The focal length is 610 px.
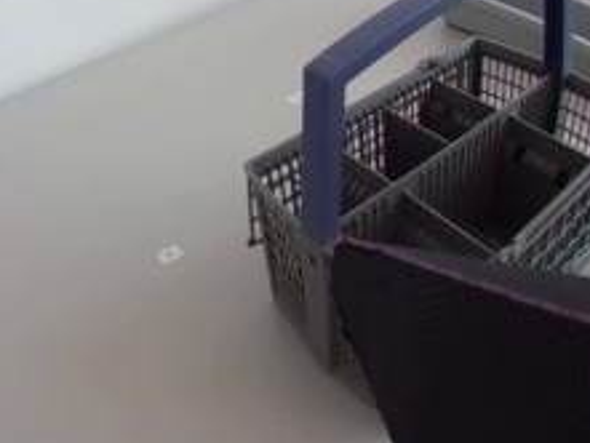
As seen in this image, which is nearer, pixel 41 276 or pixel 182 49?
pixel 41 276

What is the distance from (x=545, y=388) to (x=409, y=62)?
62.1 centimetres

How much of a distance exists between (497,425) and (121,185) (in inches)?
19.96

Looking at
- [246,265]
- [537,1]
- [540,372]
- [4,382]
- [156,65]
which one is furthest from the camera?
[156,65]

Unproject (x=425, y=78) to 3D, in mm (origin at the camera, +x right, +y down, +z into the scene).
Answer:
(93, -94, 407)

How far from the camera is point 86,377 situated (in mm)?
385

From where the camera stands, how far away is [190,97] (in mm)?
641

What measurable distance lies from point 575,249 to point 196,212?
11.91 inches

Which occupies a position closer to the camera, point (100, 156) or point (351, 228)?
point (351, 228)

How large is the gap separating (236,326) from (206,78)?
1.164 feet

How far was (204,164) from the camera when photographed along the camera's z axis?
0.551m

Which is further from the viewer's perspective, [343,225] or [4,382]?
[4,382]

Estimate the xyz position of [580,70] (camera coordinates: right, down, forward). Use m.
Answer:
(0.307, -0.137, 0.574)

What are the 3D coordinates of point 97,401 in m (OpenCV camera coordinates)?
(-0.121, 0.122, 0.370)

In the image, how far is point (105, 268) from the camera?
18.19 inches

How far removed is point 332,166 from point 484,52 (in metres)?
0.218

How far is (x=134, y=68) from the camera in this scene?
711 millimetres

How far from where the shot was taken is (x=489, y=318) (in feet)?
0.235

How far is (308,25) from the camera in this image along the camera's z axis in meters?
0.740

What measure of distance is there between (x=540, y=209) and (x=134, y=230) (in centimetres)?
31.7

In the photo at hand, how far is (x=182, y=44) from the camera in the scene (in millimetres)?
743

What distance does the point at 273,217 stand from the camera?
0.345 metres

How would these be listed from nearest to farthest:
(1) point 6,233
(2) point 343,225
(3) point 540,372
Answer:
(3) point 540,372 → (2) point 343,225 → (1) point 6,233
